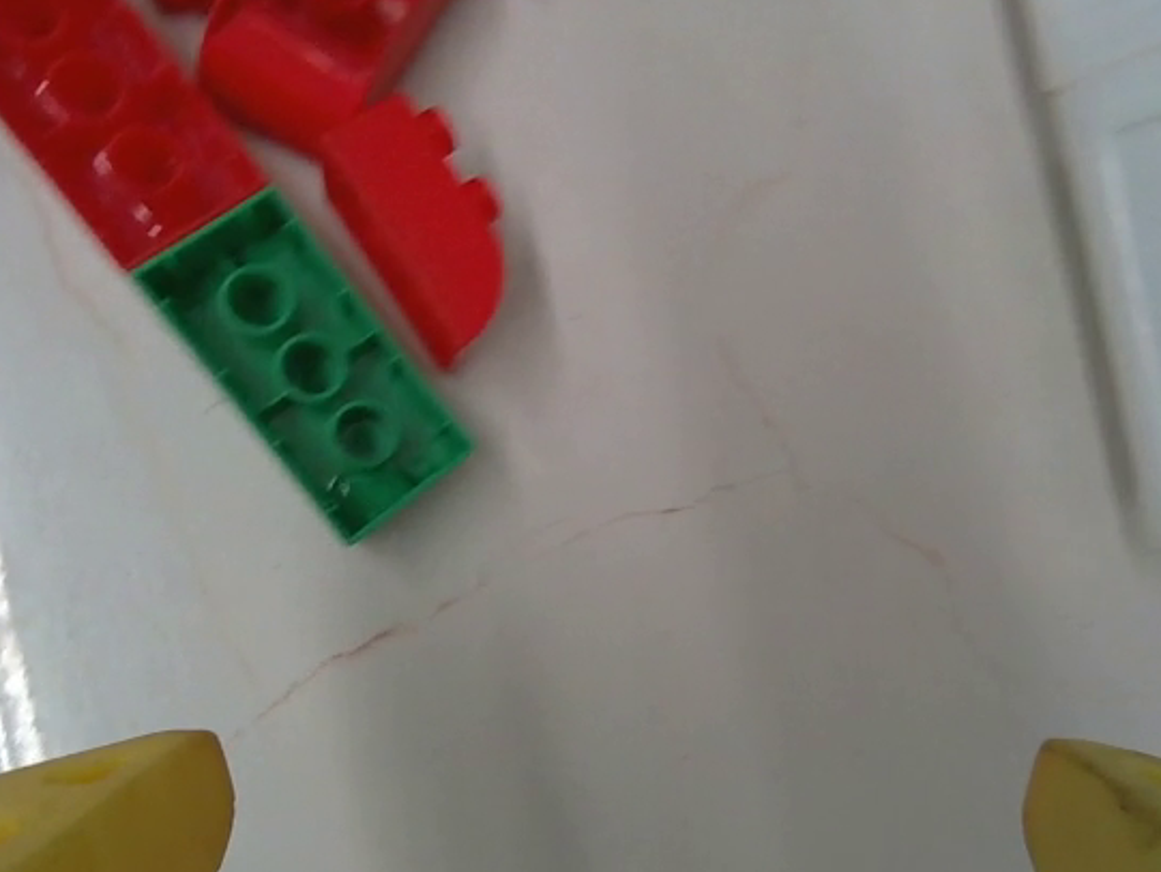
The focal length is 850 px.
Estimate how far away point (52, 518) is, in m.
0.166
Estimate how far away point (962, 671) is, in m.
0.226
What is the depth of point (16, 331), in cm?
16.6
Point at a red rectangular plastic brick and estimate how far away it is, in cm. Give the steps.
Location: (59, 54)
Opposite edges: (20, 138), (150, 33)
Size in pixels = √((150 − 20)² + (138 − 33)²) = 167 px
Physical size ≈ 3.0 cm
Distance from the camera = focal length × physical size / size in pixels = 850 × 3.0 / 167 = 15.3 cm
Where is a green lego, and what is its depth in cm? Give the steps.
Location: (250, 291)
Opposite edges: (202, 230), (410, 498)
Size in pixels = √((410 − 202)² + (498 − 230)²) = 339 px
Physical size ≈ 6.2 cm
Distance from the camera = focal length × physical size / size in pixels = 850 × 6.2 / 339 = 15.5 cm
